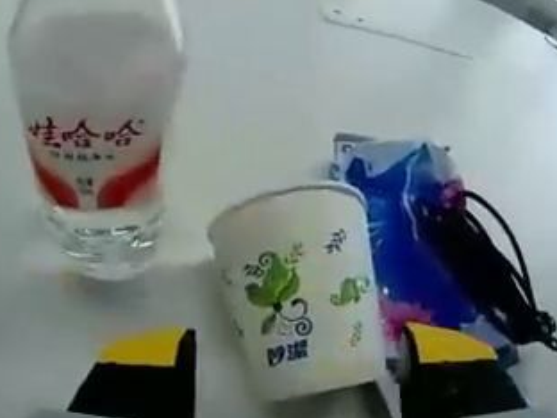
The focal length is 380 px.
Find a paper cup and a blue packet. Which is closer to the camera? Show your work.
Paper cup: pixel (295, 290), depth ~ 13.0 cm
Blue packet: pixel (404, 224), depth ~ 20.7 cm
Depths: 13.0 < 20.7
Closer to the camera: paper cup
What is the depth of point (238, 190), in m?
0.228
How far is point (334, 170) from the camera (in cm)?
23.1
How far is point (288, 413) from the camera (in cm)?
14.6
